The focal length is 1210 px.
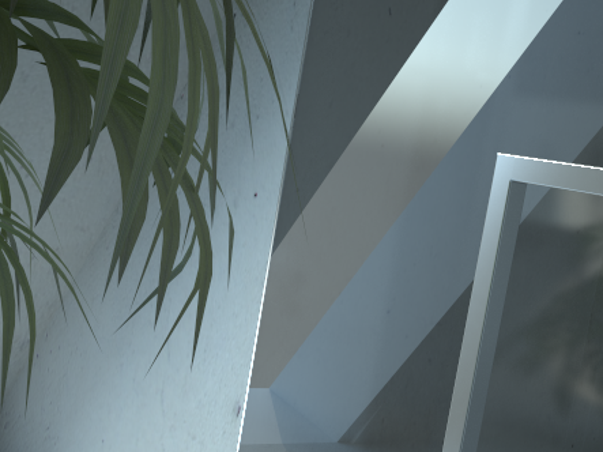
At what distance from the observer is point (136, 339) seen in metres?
2.29

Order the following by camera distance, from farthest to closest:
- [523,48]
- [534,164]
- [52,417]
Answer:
[52,417] → [523,48] → [534,164]

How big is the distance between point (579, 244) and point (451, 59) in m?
0.36

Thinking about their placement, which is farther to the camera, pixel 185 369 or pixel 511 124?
pixel 185 369

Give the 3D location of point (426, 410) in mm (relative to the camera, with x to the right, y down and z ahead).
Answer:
(173, 255, 1660)

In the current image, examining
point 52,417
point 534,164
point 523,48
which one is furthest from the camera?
point 52,417

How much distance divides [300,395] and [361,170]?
366 millimetres

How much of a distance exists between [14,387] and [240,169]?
37.1 inches

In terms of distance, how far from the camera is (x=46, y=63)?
15.7 inches

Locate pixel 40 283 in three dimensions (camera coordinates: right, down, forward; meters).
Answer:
(-0.54, 0.12, 2.48)

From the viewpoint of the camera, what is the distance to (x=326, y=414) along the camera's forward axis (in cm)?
183

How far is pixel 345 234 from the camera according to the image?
72.2 inches

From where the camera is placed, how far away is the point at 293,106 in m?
1.97

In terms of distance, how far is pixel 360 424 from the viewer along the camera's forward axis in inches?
69.5

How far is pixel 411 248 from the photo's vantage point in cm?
172

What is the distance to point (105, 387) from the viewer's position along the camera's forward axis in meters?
2.37

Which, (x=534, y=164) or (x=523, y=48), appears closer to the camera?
(x=534, y=164)

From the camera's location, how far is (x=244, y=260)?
2.04 m

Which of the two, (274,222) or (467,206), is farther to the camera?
(274,222)

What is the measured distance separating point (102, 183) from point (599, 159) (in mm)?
1148

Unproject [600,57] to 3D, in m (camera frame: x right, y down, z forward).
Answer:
(0.37, -0.20, 1.48)

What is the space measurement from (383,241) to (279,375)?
0.31 meters

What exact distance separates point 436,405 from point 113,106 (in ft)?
4.22
